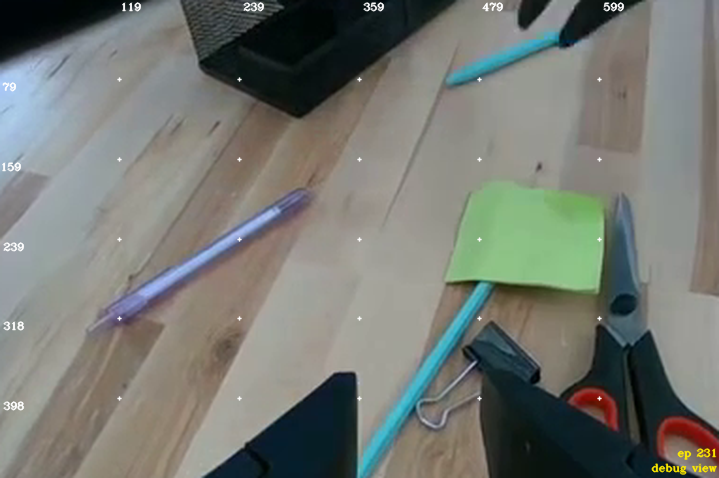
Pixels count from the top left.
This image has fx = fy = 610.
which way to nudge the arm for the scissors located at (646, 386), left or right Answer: I'd say right.
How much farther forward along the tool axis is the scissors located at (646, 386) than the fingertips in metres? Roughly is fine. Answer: 0.14 metres along the approach axis.
